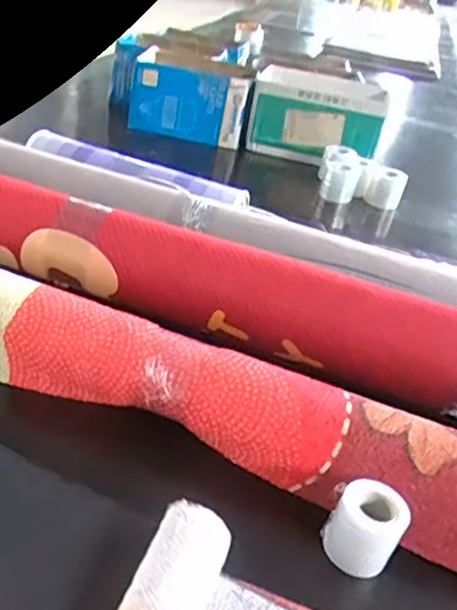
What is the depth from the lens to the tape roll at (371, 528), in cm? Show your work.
Edge pixels: (389, 486), (340, 570)
Real size parallel to the image plane ≈ 8.7 cm
Size in the image = √((389 − 340)² + (570 − 486)²) = 97 px
Focal length ≈ 610 px
Distance from the camera = focal length × real size / size in the image = 610 × 8.7 / 97 = 54.7 cm
